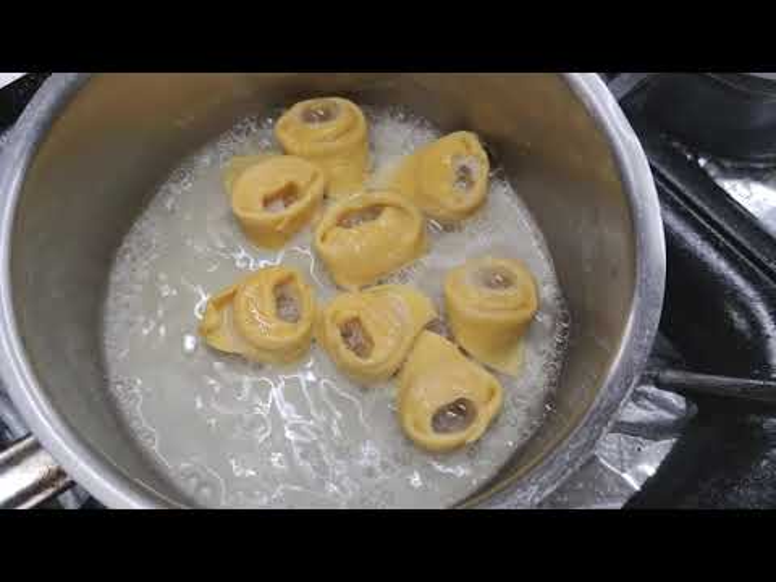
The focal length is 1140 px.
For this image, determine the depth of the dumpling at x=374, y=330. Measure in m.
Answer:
0.372 m
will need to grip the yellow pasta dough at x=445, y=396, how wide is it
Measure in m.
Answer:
0.032 m
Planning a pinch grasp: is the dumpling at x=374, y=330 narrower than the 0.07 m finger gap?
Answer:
Yes
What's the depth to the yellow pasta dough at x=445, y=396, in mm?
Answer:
361 mm
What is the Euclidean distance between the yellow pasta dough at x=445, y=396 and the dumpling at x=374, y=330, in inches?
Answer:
1.3 in
